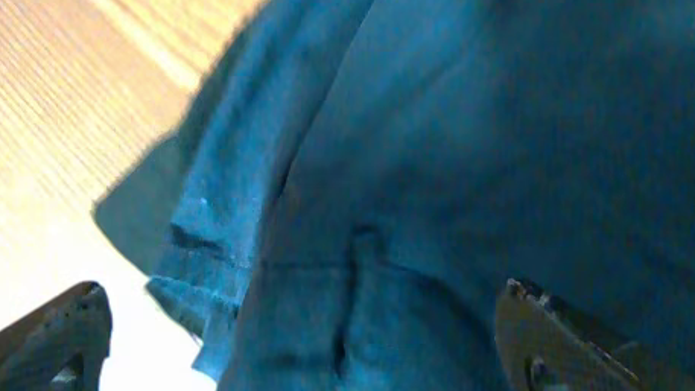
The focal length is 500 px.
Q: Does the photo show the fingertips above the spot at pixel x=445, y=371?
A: yes
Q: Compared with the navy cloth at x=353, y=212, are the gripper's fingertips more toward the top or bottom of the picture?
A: bottom
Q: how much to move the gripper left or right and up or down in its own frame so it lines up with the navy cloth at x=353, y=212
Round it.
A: right by 2 cm and down by 4 cm
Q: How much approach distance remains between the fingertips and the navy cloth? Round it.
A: 8 cm
